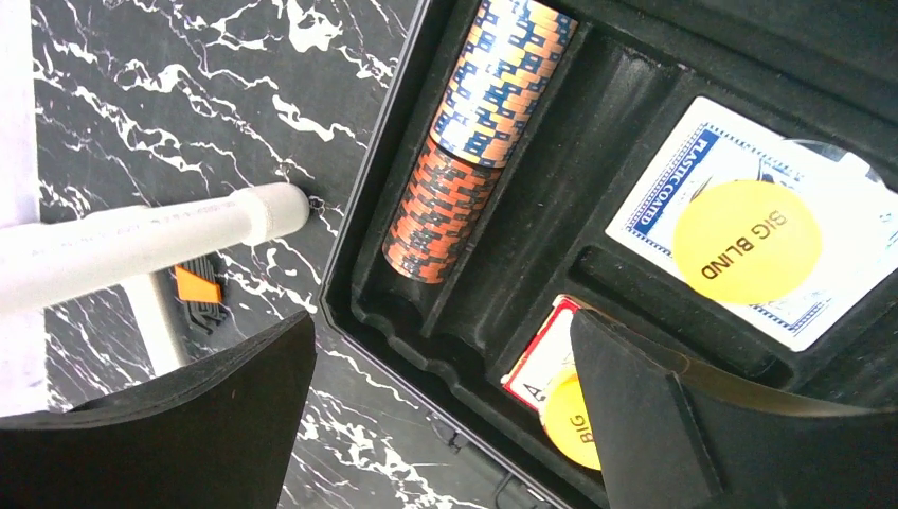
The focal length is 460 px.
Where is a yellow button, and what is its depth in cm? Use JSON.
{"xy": [562, 416], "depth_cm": 22.2}
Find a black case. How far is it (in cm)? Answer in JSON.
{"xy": [793, 60], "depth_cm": 13.9}
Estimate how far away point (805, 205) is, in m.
0.16
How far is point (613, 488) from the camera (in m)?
0.11
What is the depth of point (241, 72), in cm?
30.5
